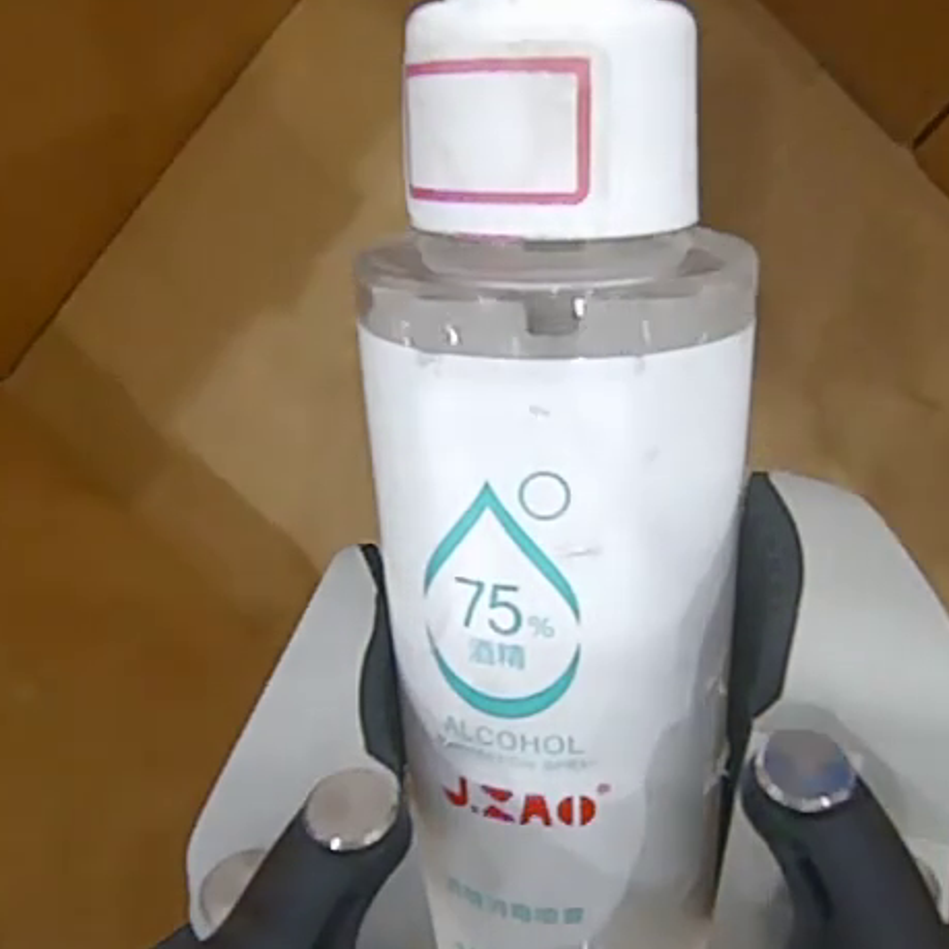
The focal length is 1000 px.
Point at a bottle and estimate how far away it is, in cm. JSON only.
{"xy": [559, 348], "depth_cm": 8.5}
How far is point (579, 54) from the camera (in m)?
0.08
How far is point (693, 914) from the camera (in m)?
0.12
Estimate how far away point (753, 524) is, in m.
0.11
